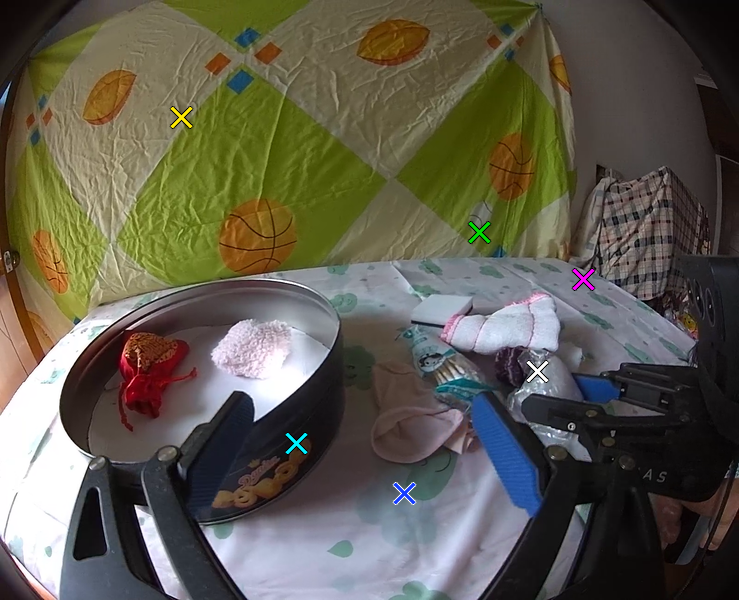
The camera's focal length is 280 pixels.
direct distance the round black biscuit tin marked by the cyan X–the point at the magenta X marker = 63.4 cm
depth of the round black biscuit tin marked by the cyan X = 14.9 cm
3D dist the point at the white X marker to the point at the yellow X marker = 58.9 cm
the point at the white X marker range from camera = 15.4 cm
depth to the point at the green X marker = 56.1 cm
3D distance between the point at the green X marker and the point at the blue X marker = 55.5 cm
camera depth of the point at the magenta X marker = 47.3 cm
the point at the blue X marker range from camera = 15.0 cm
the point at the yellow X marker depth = 31.8 cm
